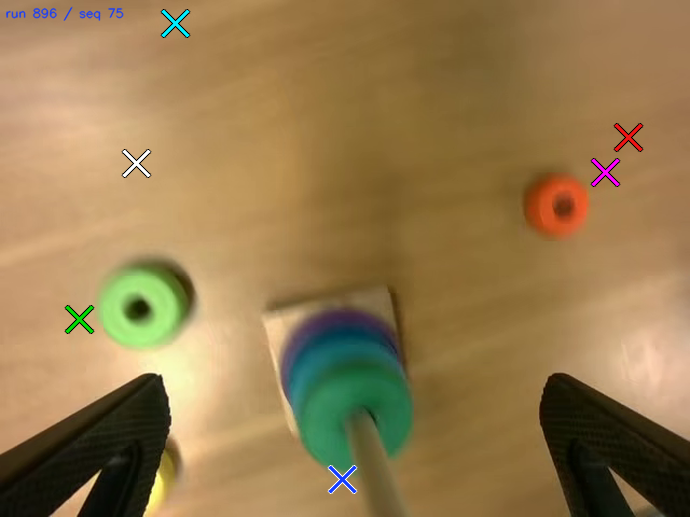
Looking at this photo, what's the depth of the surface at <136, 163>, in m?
0.263
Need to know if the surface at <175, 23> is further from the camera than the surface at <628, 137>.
No
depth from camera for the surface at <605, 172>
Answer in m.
0.310
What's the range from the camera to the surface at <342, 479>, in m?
0.309
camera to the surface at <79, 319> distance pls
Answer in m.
0.270
